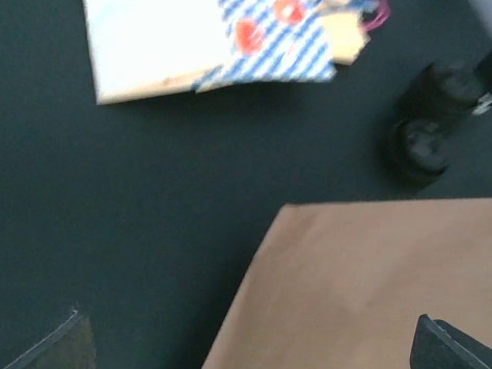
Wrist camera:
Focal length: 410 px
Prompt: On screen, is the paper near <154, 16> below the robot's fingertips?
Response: no

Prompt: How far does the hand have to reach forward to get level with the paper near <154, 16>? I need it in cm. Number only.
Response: 41.5

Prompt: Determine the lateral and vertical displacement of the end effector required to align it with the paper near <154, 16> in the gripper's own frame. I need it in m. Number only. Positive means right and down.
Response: -0.114, -0.060

